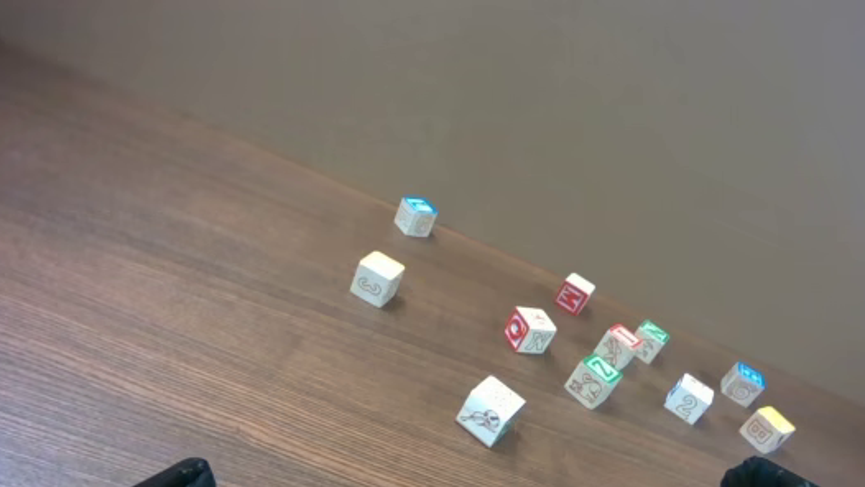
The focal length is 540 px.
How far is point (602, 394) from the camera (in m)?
0.434
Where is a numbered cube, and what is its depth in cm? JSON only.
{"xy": [487, 417], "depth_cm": 34.7}
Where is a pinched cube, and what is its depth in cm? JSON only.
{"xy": [531, 328], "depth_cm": 45.1}
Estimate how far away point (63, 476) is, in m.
0.228
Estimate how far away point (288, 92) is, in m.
0.564
